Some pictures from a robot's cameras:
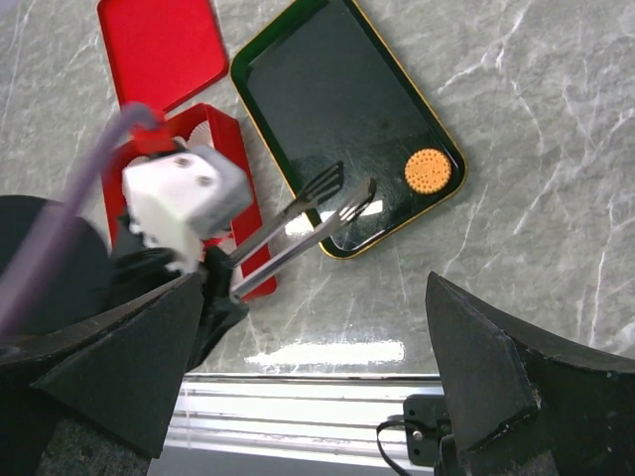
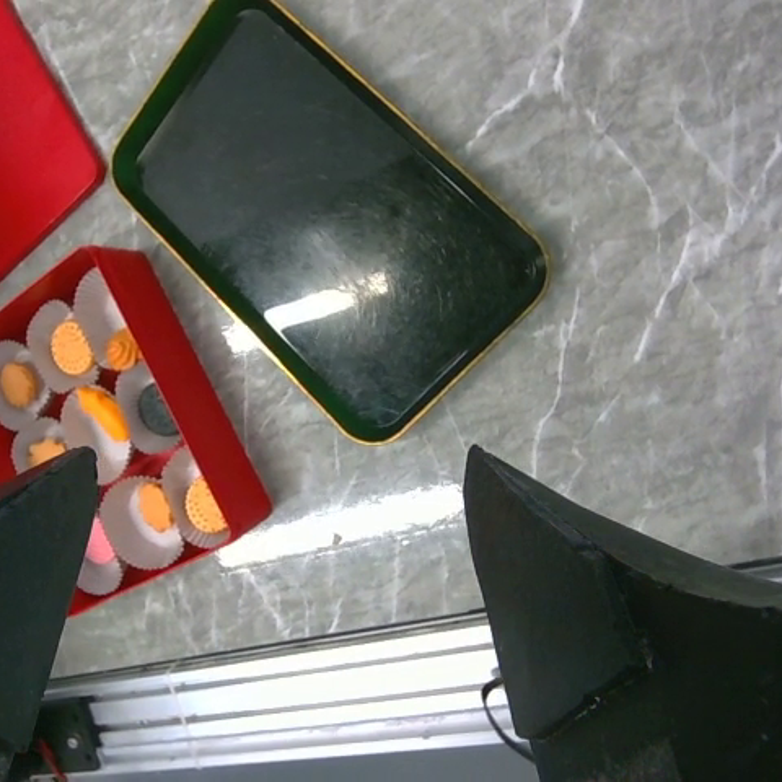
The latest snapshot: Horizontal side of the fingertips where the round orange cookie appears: left
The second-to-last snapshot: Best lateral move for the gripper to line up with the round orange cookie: right.
